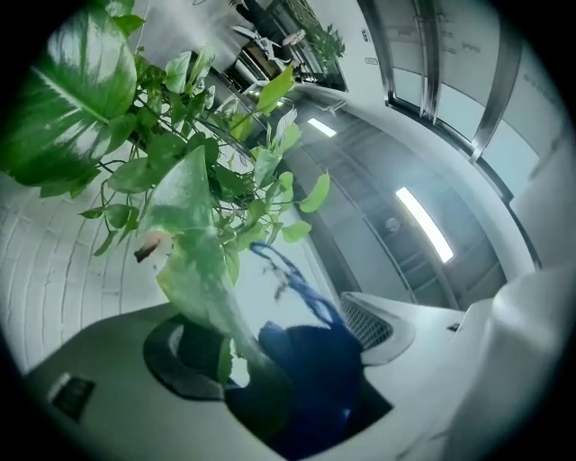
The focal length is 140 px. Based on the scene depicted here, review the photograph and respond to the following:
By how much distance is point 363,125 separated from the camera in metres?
2.787

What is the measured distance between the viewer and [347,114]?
122.35 inches

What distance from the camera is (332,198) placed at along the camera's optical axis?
94.41 inches

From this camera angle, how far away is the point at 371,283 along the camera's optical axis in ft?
5.647

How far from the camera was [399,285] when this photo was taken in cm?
150.5

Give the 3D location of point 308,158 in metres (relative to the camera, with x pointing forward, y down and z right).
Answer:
(2.961, -1.678, 0.513)

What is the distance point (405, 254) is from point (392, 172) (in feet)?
5.362

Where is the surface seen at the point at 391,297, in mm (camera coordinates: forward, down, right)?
(1510, 965, 1486)

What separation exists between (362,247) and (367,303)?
2179 mm

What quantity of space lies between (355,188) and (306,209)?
2541 millimetres

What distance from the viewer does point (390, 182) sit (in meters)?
2.193

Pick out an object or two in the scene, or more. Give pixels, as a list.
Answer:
- low leaf (194, 237)

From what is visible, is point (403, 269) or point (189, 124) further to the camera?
point (403, 269)

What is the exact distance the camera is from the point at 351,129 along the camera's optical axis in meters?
2.937

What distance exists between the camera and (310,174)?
2.814m

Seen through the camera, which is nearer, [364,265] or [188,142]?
[188,142]

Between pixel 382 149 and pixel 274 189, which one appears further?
pixel 382 149

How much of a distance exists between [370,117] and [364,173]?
5.458 feet
